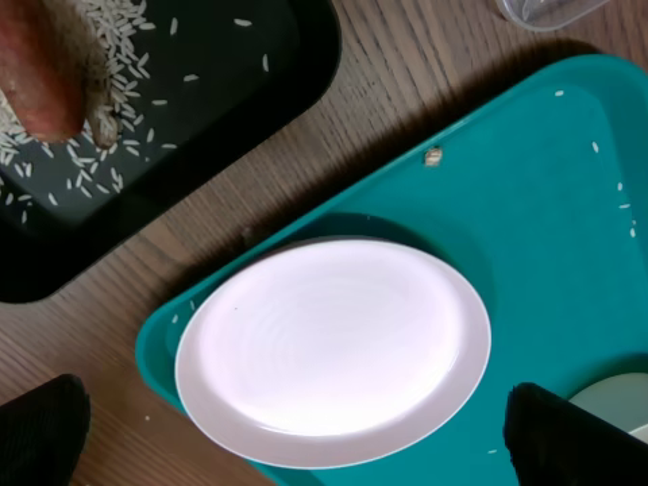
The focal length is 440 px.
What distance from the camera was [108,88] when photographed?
0.180m

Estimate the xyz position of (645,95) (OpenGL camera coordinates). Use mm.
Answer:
(148, 68, -208)

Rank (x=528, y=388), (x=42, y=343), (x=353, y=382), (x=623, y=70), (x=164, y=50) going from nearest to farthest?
(x=528, y=388) < (x=164, y=50) < (x=623, y=70) < (x=42, y=343) < (x=353, y=382)

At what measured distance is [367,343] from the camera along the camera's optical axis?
0.279m

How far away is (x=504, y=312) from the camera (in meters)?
0.285

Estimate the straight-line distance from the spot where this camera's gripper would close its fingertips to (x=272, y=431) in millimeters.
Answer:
230

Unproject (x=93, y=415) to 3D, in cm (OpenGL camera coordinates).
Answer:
(-15.3, -11.5, -28.1)

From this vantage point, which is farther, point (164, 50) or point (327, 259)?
point (327, 259)

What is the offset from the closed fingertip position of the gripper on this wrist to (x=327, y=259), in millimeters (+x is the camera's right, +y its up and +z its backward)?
(8, 25, -143)

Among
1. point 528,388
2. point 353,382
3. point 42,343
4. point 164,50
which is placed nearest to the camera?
point 528,388

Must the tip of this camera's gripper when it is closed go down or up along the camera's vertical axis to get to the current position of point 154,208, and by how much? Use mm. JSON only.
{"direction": "up", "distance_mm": 49}

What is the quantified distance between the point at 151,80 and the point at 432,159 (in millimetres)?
136

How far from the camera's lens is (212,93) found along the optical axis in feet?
0.623

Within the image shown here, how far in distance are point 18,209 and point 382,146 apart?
18.0cm

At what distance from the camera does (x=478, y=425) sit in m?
0.343

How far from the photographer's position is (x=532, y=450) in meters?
0.087

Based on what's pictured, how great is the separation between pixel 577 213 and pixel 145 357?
257 millimetres

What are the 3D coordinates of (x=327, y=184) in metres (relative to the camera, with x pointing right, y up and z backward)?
(0.001, 0.030, -0.226)

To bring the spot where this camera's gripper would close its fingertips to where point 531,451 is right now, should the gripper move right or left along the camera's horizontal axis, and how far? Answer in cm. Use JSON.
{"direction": "right", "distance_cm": 4.7}

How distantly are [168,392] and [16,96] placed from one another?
7.03 inches

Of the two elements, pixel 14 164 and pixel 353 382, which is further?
pixel 353 382

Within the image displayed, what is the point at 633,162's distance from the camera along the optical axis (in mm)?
238

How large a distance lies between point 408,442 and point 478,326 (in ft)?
0.336

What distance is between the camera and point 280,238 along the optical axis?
0.216m

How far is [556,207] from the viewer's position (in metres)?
0.250

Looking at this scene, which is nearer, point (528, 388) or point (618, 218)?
point (528, 388)

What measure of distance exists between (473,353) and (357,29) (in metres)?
0.197
